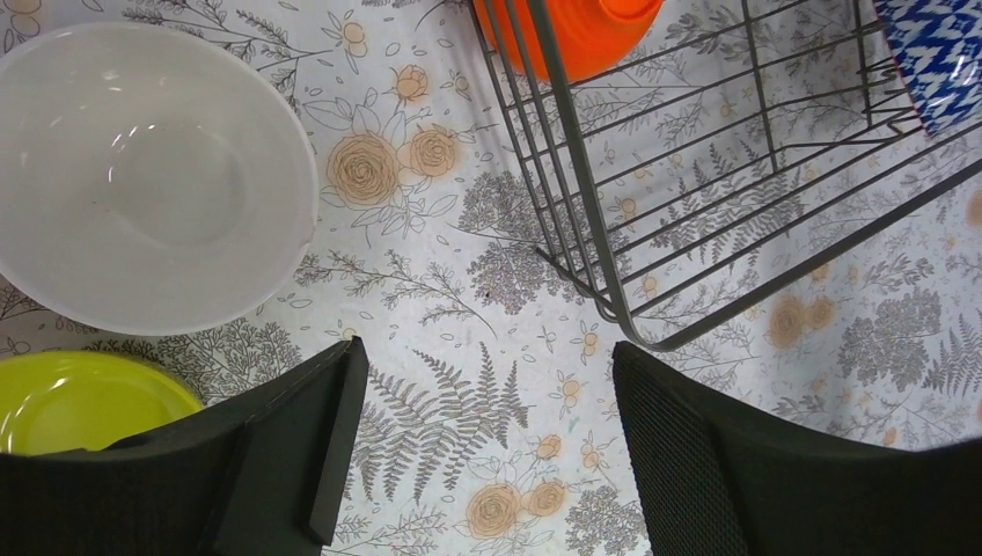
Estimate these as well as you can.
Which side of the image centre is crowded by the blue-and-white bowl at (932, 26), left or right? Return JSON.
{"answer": "right"}
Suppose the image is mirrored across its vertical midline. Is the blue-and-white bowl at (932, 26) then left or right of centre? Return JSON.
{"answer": "left"}
